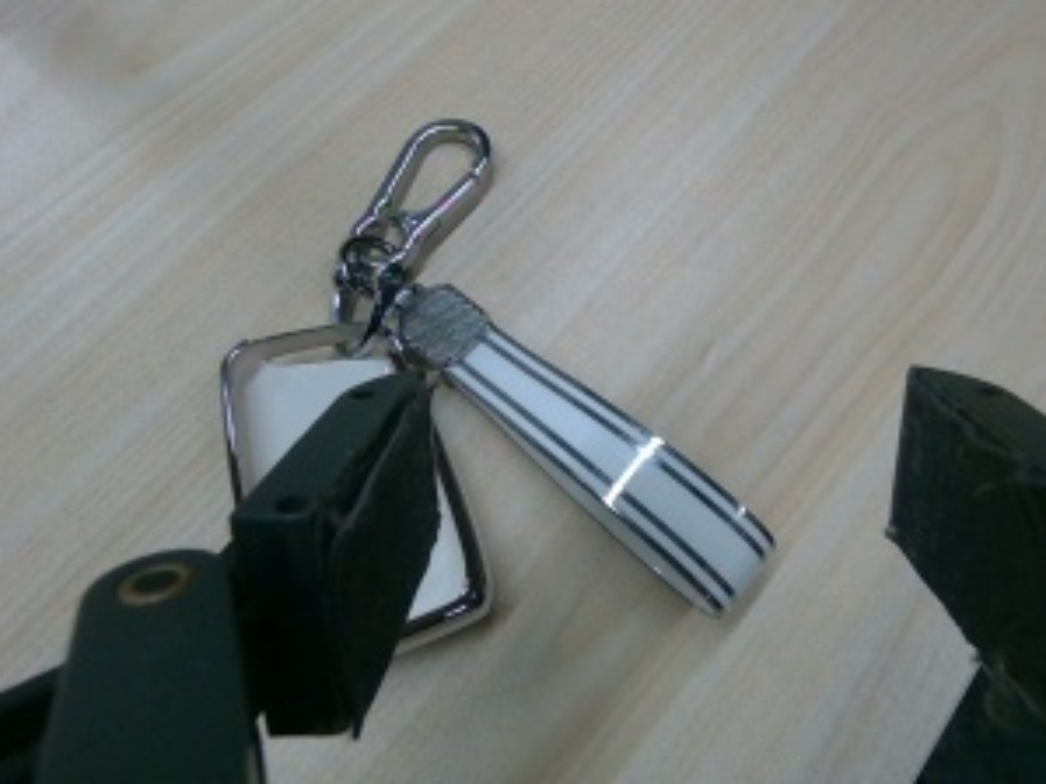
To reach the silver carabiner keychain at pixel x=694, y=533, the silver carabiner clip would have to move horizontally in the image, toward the right.
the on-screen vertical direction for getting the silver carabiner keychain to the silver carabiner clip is up
